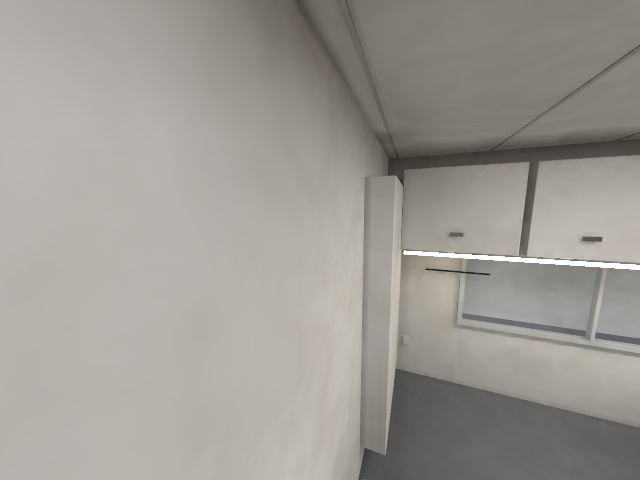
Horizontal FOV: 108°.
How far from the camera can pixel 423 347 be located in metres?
3.208

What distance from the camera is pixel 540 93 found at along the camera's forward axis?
1256 millimetres

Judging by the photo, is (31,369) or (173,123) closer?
(31,369)

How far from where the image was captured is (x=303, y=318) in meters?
0.813

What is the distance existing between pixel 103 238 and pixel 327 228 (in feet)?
2.559

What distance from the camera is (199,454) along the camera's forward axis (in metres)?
0.423

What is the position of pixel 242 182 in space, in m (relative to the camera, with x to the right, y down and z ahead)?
(-0.166, -0.123, 0.494)

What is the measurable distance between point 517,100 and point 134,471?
2074mm

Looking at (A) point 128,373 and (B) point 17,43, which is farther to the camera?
(A) point 128,373

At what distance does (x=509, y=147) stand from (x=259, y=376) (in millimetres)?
3186

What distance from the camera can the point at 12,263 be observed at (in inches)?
8.43

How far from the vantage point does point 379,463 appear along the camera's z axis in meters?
2.159

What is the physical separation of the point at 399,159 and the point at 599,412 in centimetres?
366.7

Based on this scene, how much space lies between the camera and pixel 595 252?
6.732 feet

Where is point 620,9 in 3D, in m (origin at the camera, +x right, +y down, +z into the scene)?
(0.930, -0.713, 0.713)

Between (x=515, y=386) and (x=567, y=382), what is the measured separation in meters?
0.504

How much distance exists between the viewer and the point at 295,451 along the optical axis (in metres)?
0.804

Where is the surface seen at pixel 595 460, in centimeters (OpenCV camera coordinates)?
(259.0, 207.3, 216.6)

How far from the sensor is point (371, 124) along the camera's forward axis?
5.634ft

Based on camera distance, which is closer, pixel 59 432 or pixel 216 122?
pixel 59 432

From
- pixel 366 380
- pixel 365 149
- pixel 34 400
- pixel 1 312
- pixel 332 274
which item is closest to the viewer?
pixel 1 312

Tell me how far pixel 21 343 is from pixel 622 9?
1548 mm

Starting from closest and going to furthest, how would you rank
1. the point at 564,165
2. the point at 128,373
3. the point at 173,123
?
the point at 128,373 → the point at 173,123 → the point at 564,165
